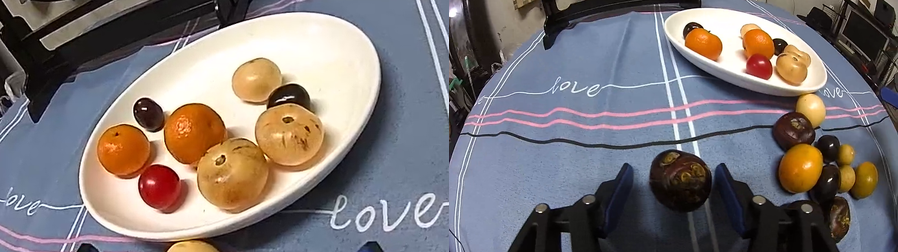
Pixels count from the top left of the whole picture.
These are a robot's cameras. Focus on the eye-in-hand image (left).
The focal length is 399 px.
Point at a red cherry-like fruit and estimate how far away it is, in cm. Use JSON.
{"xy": [159, 187], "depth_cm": 26.7}
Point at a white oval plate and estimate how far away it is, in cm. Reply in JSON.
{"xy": [357, 53], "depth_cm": 28.8}
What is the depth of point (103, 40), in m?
0.54
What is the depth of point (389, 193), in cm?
21.4
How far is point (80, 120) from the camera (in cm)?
46.6
